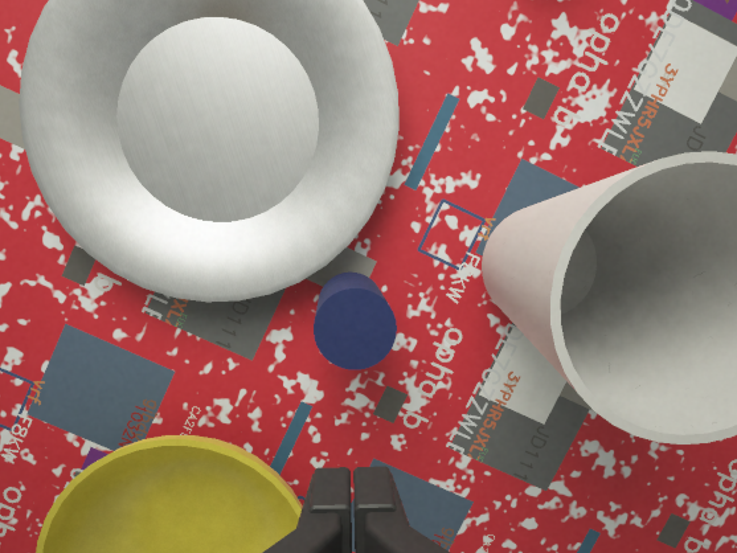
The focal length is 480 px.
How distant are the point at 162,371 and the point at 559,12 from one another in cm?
26.4

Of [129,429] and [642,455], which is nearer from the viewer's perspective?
[129,429]

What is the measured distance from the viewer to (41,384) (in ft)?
0.771

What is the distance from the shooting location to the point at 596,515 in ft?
0.871

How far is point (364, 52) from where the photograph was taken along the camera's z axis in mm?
212

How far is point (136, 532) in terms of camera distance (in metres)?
0.244

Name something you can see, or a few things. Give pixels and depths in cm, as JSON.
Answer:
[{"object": "cylinder", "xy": [353, 322], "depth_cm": 18.8}, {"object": "plate", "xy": [209, 114], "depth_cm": 22.0}, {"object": "cup", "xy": [650, 294], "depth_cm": 20.9}, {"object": "bowl", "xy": [166, 513], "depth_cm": 24.4}]

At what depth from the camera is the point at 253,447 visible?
247 mm

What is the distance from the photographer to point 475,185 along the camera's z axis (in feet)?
0.781

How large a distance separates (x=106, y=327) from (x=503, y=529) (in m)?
0.233

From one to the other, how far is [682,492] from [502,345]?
12.9cm

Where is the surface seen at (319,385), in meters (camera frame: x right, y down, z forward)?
(-0.025, 0.056, 0.245)

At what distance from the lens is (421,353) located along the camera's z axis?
0.247 m

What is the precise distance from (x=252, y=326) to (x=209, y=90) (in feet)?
0.380

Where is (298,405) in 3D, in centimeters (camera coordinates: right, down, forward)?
(-3.6, 6.6, 24.6)

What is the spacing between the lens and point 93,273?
0.230 metres
